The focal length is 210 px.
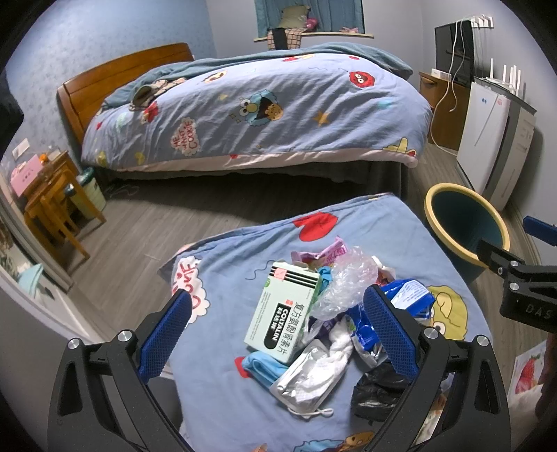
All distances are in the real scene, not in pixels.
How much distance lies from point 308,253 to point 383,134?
1.112 ft

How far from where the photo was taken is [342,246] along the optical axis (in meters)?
0.366

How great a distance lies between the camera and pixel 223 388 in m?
0.234

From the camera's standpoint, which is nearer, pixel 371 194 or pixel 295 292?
pixel 295 292

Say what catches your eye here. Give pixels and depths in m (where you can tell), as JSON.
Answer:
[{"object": "pale green medicine box", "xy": [279, 313], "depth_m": 0.272}, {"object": "blue cartoon-print cushion", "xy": [244, 264], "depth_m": 0.384}, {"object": "wooden chair", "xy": [59, 216]}, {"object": "silver pouch", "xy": [368, 354], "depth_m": 0.220}, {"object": "small bin", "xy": [91, 191]}, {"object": "matching duvet", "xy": [261, 104], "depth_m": 0.585}]

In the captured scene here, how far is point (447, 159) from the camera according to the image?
3.307ft

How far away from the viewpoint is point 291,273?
29.2 centimetres

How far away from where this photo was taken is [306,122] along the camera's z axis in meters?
0.552

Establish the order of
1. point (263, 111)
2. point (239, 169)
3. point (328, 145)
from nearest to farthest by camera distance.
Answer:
point (328, 145) < point (263, 111) < point (239, 169)

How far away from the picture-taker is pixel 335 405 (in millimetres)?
204

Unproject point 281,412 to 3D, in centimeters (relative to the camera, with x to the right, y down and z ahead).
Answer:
(0.4, 24.1, 20.5)

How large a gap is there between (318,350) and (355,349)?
0.056 meters

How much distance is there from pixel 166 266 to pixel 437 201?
68.4cm

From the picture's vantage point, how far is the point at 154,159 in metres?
0.848

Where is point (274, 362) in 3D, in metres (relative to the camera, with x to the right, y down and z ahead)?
(-0.005, 0.168, 0.233)

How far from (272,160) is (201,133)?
31.0 centimetres

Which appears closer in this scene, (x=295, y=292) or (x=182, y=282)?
(x=295, y=292)

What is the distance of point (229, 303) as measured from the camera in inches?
13.14
